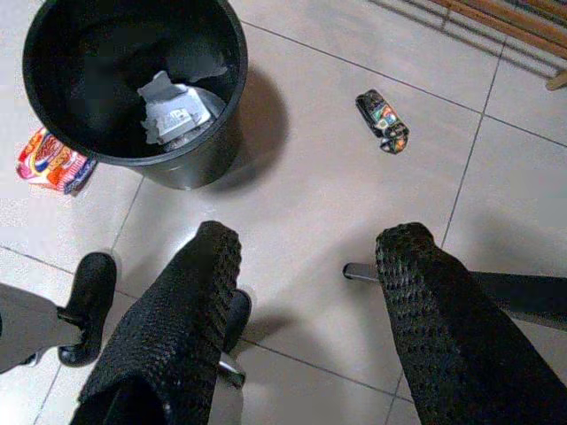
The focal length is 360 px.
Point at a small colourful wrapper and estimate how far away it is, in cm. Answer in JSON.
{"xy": [382, 122], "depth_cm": 65.2}
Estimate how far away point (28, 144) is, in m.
0.618
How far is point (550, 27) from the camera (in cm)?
62.6
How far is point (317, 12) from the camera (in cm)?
67.7
